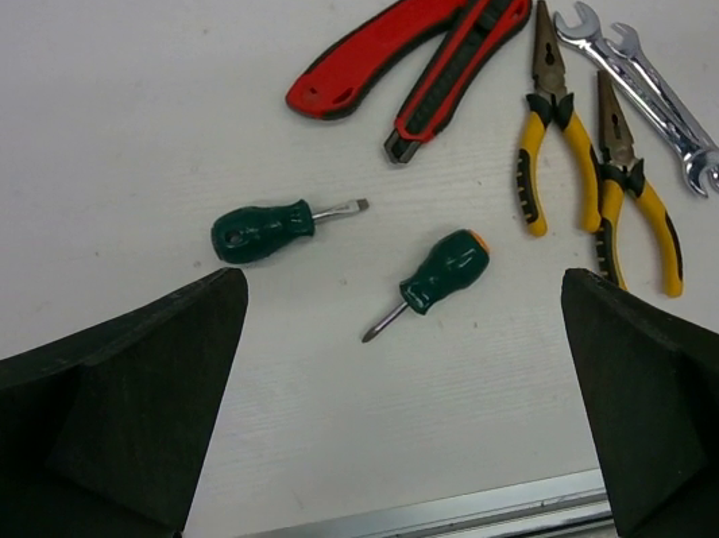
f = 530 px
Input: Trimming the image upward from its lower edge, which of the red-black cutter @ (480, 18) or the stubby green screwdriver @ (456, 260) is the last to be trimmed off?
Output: the red-black cutter
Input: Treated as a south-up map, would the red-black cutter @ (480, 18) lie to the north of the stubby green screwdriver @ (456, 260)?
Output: no
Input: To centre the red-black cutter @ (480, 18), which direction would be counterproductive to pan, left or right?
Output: left
